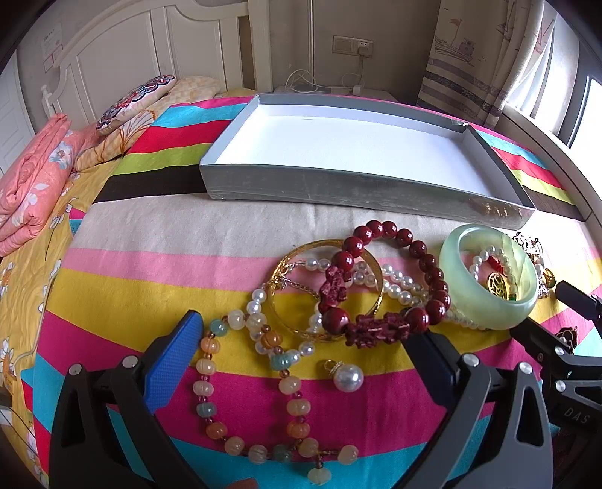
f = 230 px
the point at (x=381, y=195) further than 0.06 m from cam Yes
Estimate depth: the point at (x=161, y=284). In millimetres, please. 126 mm
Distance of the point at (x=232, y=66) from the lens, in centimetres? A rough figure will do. 73 cm
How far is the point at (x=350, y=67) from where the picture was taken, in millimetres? 763 mm
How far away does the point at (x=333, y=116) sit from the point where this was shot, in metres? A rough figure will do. 0.25 m
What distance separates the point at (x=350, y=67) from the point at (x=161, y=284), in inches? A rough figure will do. 42 in
